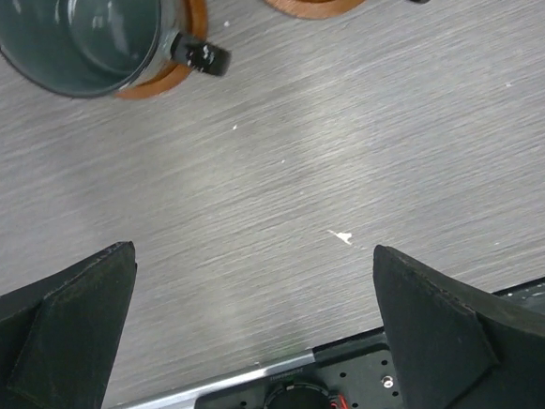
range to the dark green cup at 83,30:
26.6 centimetres.
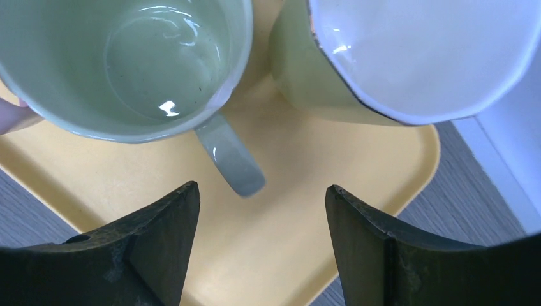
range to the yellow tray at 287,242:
20.2 centimetres.
